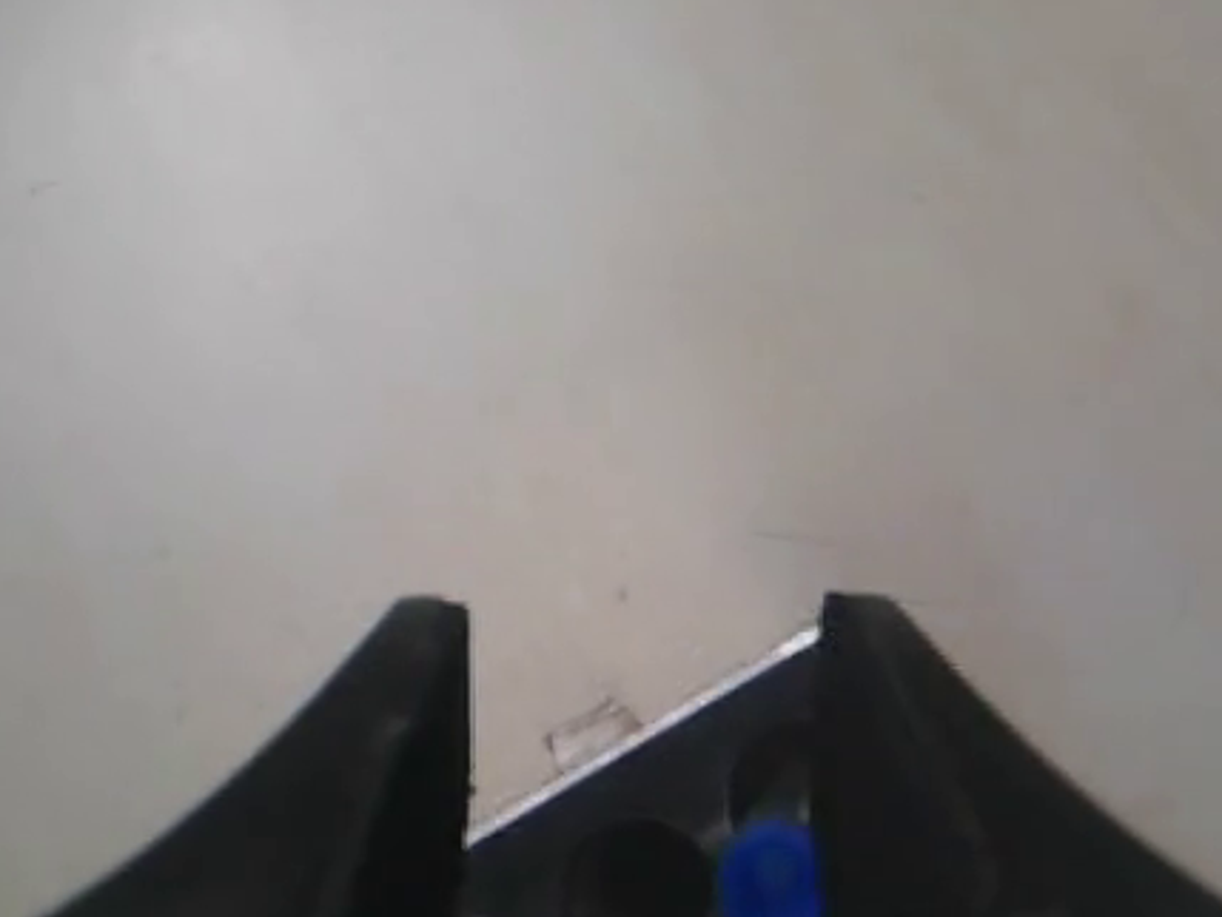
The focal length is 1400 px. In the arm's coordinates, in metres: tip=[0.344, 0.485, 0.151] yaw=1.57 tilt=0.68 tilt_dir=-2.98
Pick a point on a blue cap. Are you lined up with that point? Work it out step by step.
Blue cap: at (770, 884)
Going straight down, the gripper lands at: (705, 729)
Offset right in the image ≈ 0.009 m
Offset up in the image ≈ -0.017 m
Image right, in the arm's axes = (cos(yaw), sin(yaw)) = (cos(1.57), sin(1.57)) = (0.001, 1.000)
Image up, in the arm's axes = (-sin(yaw), cos(yaw)) = (-1.000, 0.001)
Move = offset right * image right + offset up * image up = 0.009 * (0.001, 1.000) + (-0.017) * (-1.000, 0.001) = (0.017, 0.009) m
Goal = tip + move = (0.344, 0.485) + (0.017, 0.009) = (0.361, 0.494) m
Distance to move = sqrt(0.017^2 + 0.009^2) = 0.019 m
Lined up (within 0.02 m)? 0.019 < 0.02, so yes
